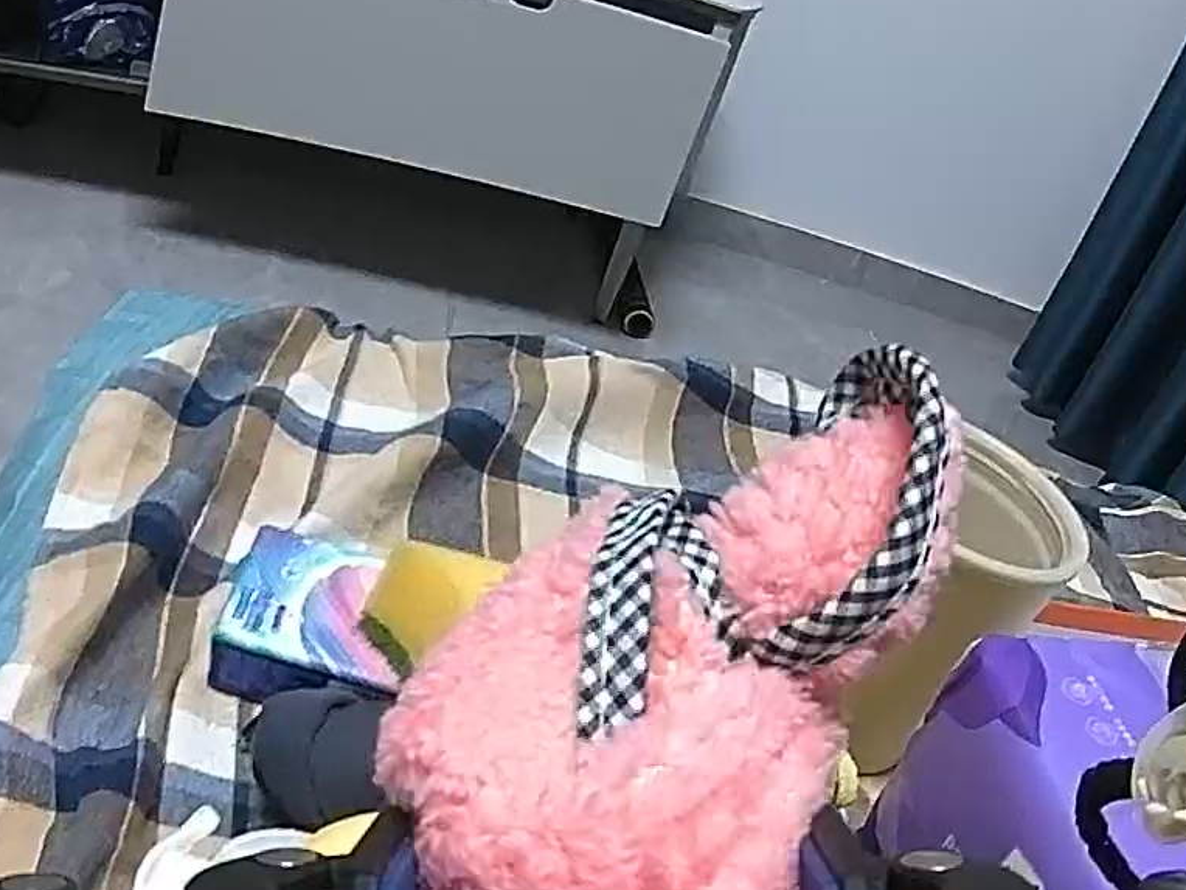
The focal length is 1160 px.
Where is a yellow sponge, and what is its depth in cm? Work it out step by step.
Position in the image: (427, 586)
Edge pixels: (372, 639), (458, 551)
Span in the image = sqrt((458 - 372)**2 + (639 - 551)**2) = 123 px
Actual span ~ 3.1 cm
Distance from the camera = focal length * actual span / span in the image = 1160 * 3.1 / 123 = 29.2 cm
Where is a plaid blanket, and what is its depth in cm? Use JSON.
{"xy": [272, 418], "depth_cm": 43.3}
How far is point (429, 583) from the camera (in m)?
0.284
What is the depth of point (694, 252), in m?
1.782
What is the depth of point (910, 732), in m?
0.366
